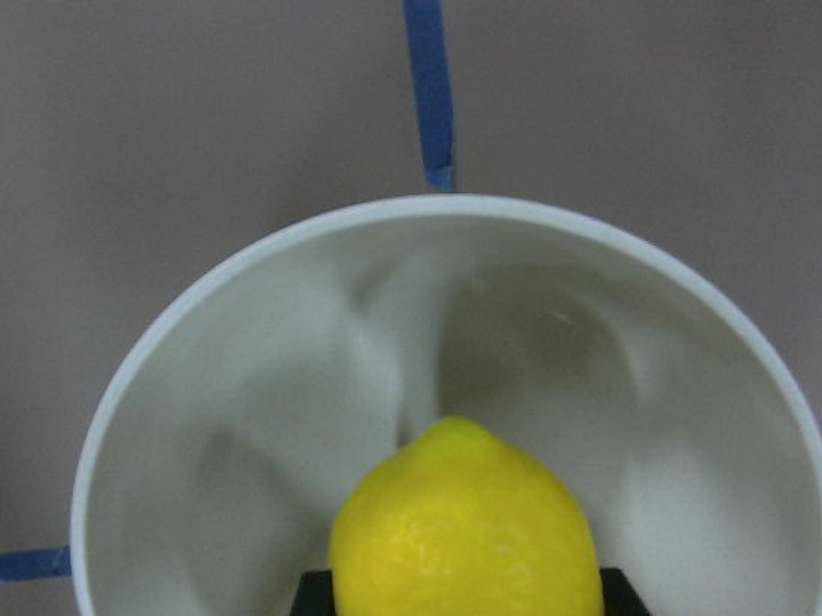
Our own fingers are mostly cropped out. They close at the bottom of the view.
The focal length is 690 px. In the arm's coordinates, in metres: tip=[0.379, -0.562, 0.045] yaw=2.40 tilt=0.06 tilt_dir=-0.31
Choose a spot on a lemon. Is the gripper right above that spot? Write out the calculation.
Lemon: at (459, 572)
Spot straight below the gripper: (460, 606)
Offset right in the picture: about 0.000 m
Offset up in the picture: about 0.021 m
Picture right, in the arm's axes = (cos(yaw), sin(yaw)) = (cos(2.40), sin(2.40)) = (-0.737, 0.675)
Picture up, in the arm's axes = (-sin(yaw), cos(yaw)) = (-0.675, -0.737)
Move = offset right * picture right + offset up * picture up = 0.000 * (-0.737, 0.675) + 0.021 * (-0.675, -0.737) = (-0.014, -0.015) m
Goal = tip + move = (0.379, -0.562) + (-0.014, -0.015) = (0.365, -0.577) m
Length of the move = sqrt((-0.014)^2 + (-0.015)^2) = 0.021 m
Lined up (within 0.02 m)? 0.021 >= 0.02, so no
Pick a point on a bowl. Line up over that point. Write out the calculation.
Bowl: at (241, 432)
Spot straight below the gripper: (460, 606)
Offset right in the picture: about -0.057 m
Offset up in the picture: about 0.036 m
Picture right, in the arm's axes = (cos(yaw), sin(yaw)) = (cos(2.40), sin(2.40)) = (-0.737, 0.675)
Picture up, in the arm's axes = (-sin(yaw), cos(yaw)) = (-0.675, -0.737)
Move = offset right * picture right + offset up * picture up = -0.057 * (-0.737, 0.675) + 0.036 * (-0.675, -0.737) = (0.018, -0.065) m
Goal = tip + move = (0.379, -0.562) + (0.018, -0.065) = (0.397, -0.627) m
Length of the move = sqrt(0.018^2 + (-0.065)^2) = 0.067 m
Lined up before the move (within 0.02 m)? 0.067 >= 0.02, so no
